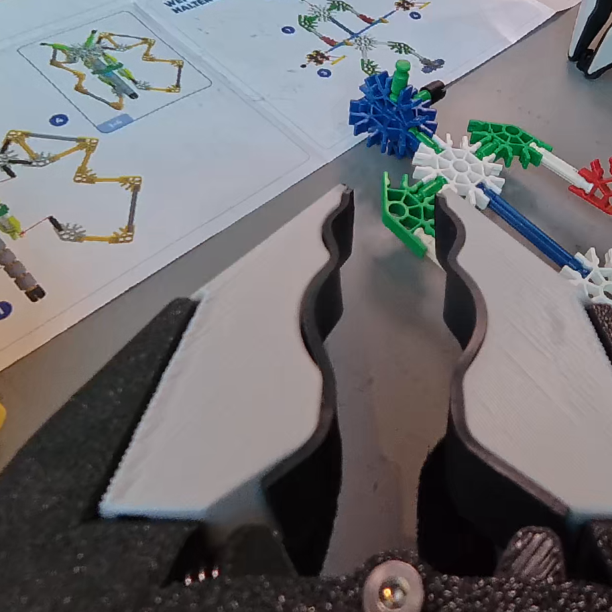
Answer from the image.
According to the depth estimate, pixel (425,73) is 10.4 inches from the camera.
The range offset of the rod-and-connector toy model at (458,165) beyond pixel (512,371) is 5.1 inches.
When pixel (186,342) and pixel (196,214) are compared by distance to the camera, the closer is pixel (186,342).
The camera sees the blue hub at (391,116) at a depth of 8.5 inches.
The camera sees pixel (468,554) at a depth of 6.3 inches.
